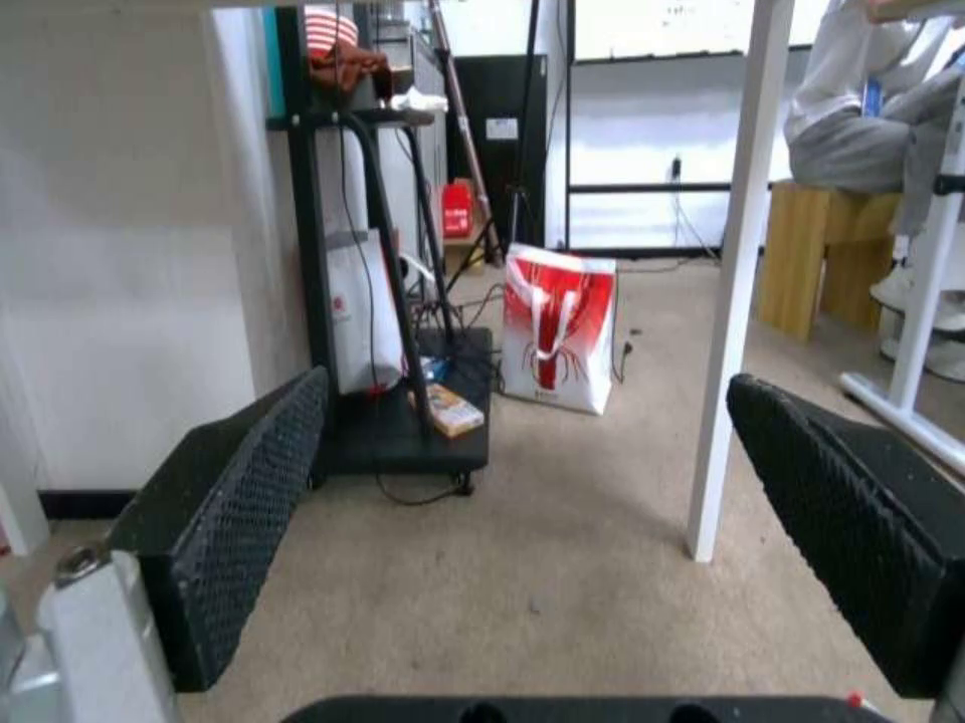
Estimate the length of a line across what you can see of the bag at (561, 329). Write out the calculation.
Actual size ≈ 28.1 cm
Edge pixels: (504, 327), (612, 332)
Apparent size = √((612 − 504)² + (332 − 327)²) = 108 px
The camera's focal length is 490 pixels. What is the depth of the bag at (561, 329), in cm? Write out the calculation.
Depth = focal length × actual size / apparent size = 490 × 28.1 / 108 = 127.5 cm
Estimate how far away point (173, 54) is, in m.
0.73
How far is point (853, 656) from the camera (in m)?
0.66
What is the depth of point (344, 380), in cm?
107.4
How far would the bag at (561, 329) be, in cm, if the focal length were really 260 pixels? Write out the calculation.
Depth = focal length × actual size / apparent size = 260 × 28.1 / 108 = 67.6 cm
